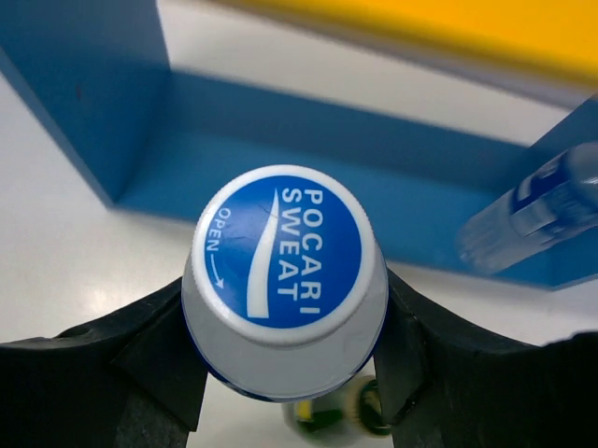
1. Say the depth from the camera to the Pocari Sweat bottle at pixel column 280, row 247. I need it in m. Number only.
0.078
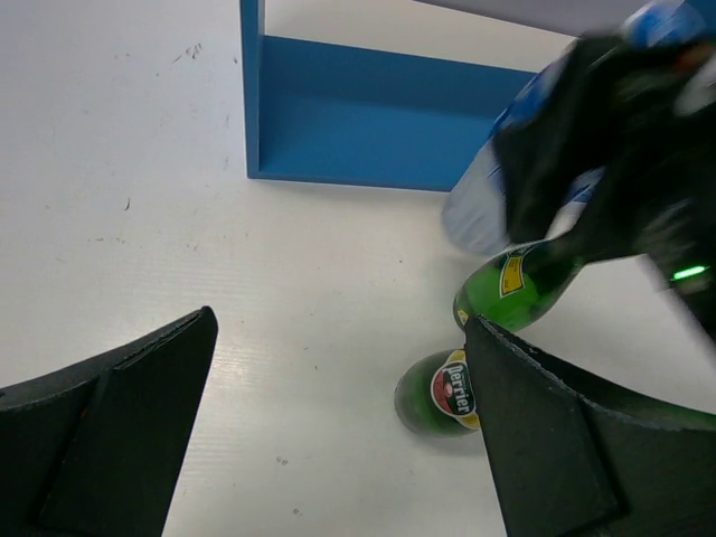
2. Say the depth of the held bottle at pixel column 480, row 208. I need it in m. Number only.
0.281
